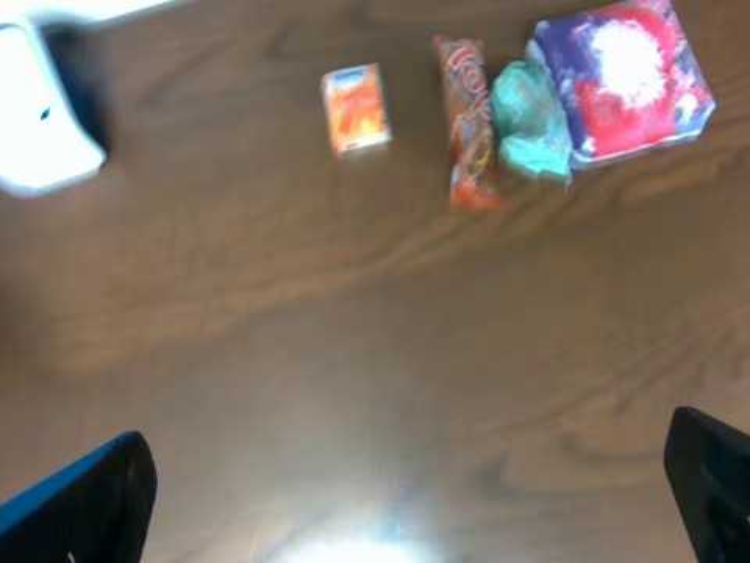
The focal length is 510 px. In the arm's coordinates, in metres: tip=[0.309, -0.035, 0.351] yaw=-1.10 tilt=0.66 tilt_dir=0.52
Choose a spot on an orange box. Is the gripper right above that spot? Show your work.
Orange box: pixel (349, 85)
Spot straight below the gripper: (412, 414)
Offset right in the image ≈ -0.060 m
Offset up in the image ≈ 0.301 m
Image right, in the arm's axes = (cos(yaw), sin(yaw)) = (cos(-1.10), sin(-1.10)) = (0.454, -0.891)
Image up, in the arm's axes = (-sin(yaw), cos(yaw)) = (0.891, 0.454)
Move = offset right × image right + offset up × image up = -0.060 × (0.454, -0.891) + 0.301 × (0.891, 0.454) = (0.241, 0.190) m
New position = tip + move = (0.309, -0.035) + (0.241, 0.190) = (0.550, 0.155) m
Length of the move = √(0.241² + 0.190²) = 0.307 m
Lined up (within 0.02 m)? 0.307 ≥ 0.02, so no
